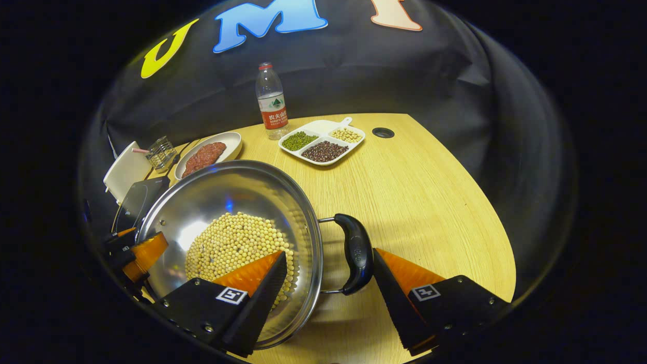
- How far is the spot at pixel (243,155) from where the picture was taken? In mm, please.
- 363 millimetres
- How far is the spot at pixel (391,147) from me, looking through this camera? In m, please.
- 0.329 metres
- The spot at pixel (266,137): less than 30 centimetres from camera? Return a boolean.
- False
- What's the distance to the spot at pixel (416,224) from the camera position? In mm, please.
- 193 millimetres
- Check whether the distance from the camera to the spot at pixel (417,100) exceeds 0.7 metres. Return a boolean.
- False
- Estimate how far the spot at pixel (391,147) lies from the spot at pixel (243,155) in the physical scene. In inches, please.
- 13.5 inches
